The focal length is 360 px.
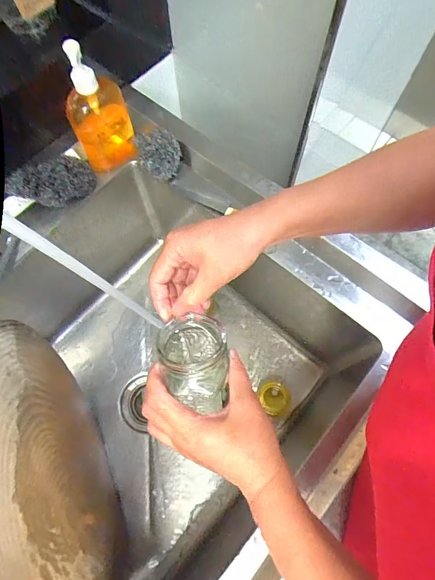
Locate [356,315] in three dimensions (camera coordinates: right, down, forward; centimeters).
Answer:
(19.7, 3.6, 50.5)

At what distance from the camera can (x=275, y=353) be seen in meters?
0.762

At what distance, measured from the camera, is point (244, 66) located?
676mm

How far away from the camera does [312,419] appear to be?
700 millimetres

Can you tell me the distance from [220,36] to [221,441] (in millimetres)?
648

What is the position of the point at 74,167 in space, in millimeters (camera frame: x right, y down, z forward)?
(-226, -193, 564)

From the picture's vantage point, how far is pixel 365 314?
503mm

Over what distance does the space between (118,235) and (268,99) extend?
0.439 metres

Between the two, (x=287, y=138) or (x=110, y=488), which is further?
(x=287, y=138)

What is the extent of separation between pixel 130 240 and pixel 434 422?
28.67 inches

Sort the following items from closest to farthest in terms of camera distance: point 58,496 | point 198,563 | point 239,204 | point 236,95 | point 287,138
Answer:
point 58,496 < point 239,204 < point 198,563 < point 236,95 < point 287,138

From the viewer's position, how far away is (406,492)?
7.37 inches

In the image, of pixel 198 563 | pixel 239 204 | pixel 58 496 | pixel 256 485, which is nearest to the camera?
pixel 256 485

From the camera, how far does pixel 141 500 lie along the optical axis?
0.672 metres

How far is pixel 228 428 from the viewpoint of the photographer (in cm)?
30.4

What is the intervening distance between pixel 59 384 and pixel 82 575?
0.277m

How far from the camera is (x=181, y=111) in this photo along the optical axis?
831mm

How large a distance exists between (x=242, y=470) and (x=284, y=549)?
6.0 centimetres

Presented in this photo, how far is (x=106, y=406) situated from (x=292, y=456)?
38.6 cm

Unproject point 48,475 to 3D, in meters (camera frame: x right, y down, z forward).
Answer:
(-0.217, 0.240, 0.461)

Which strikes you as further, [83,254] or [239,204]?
[83,254]

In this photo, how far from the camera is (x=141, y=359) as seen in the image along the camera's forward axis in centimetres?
78.0

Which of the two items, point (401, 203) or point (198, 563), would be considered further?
point (198, 563)
